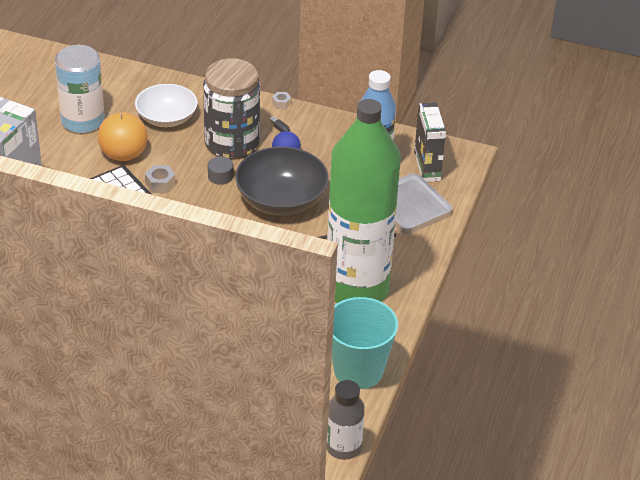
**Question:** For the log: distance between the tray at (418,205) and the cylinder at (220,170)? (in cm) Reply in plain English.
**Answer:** I'd say 29 centimeters.

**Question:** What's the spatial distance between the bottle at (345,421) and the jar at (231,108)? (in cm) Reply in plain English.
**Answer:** Roughly 59 centimeters.

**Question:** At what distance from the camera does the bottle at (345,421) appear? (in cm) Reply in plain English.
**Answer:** Looks like 189 centimeters.

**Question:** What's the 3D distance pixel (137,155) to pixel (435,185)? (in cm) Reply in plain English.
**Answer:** Approximately 44 centimeters.

